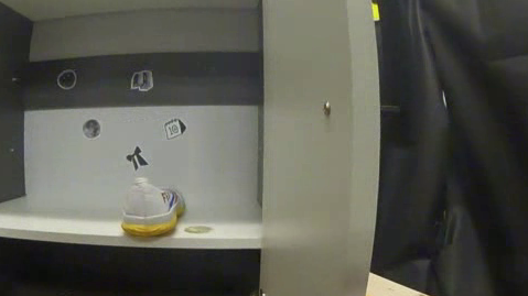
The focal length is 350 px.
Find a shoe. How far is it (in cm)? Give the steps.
Pixel: (152, 212)
Endpoints: (126, 201), (175, 221)
Apparent size = √((175 − 126)² + (221 − 201)²) = 53 px
Actual size ≈ 6.4 cm
Distance from the camera = focal length × actual size ÷ apparent size = 350 × 6.4 ÷ 53 = 42.3 cm
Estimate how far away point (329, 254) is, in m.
0.183
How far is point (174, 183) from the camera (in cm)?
67.7
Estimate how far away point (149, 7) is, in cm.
61.4
